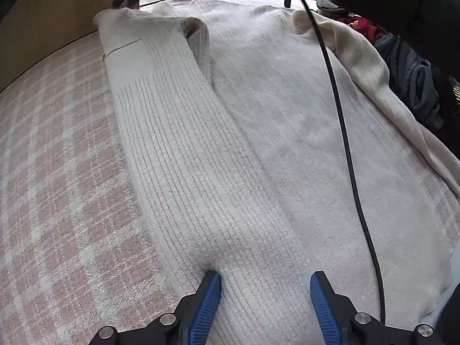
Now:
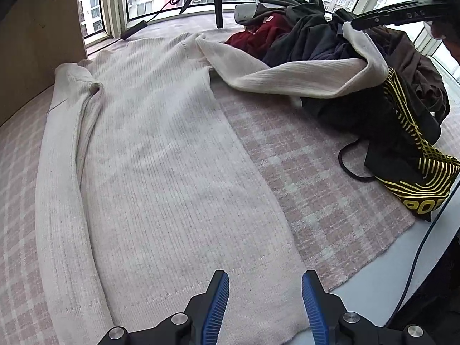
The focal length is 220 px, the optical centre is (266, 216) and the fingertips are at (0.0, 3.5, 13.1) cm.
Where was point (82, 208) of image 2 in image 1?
[272, 186]
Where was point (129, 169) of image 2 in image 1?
[302, 143]
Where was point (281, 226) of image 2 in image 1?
[431, 212]
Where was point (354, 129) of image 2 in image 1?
[439, 132]
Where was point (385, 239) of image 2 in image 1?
out of view
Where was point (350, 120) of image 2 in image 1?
[440, 123]
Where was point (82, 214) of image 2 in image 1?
[276, 194]
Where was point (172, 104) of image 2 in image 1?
[309, 77]
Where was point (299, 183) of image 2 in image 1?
[420, 175]
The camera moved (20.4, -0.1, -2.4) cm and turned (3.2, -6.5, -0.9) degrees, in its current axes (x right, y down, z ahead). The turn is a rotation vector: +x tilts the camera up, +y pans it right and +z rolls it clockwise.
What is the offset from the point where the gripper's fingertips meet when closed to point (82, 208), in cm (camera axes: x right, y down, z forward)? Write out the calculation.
In image 1: (272, 186)
Lens distortion: too large to triangulate
Depth by eye: about 16.6 cm
Right of the camera: about -18.8 cm
Down from the camera: about -0.8 cm
Offset = (right, down, depth) - fingertips = (-18.8, -0.8, 16.6) - (0.0, 3.5, 13.1) = (-18.8, -4.3, 3.5) cm
Would the fingertips close on that exact spot? no
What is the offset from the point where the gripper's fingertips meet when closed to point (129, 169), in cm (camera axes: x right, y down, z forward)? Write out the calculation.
In image 1: (302, 143)
Lens distortion: too large to triangulate
Depth by eye: about 21.0 cm
Right of the camera: about -15.6 cm
Down from the camera: about -5.3 cm
Offset = (right, down, depth) - fingertips = (-15.6, -5.3, 21.0) - (0.0, 3.5, 13.1) = (-15.6, -8.8, 7.9) cm
Would the fingertips close on that exact spot? no
